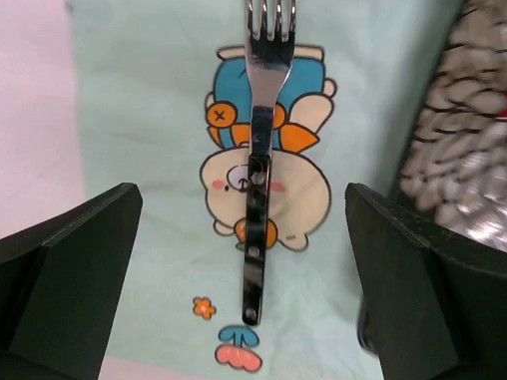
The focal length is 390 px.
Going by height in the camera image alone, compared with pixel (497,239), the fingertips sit higher.
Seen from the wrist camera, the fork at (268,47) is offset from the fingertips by 1.3 cm right.
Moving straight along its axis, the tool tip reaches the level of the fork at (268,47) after 7.3 cm.
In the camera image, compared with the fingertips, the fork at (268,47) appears higher.
